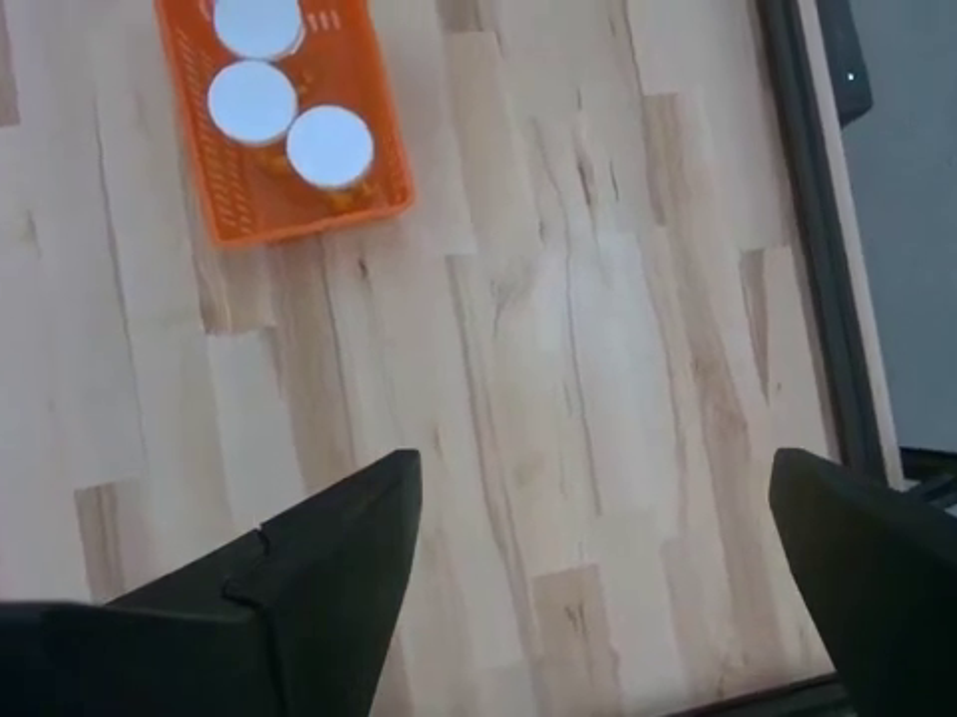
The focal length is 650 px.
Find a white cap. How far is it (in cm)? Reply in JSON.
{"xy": [327, 140], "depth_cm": 34.7}
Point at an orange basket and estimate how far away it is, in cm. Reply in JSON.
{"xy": [258, 208], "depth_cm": 40.5}
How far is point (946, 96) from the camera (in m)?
1.40
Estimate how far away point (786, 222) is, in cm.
45.2
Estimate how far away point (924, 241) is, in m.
1.37
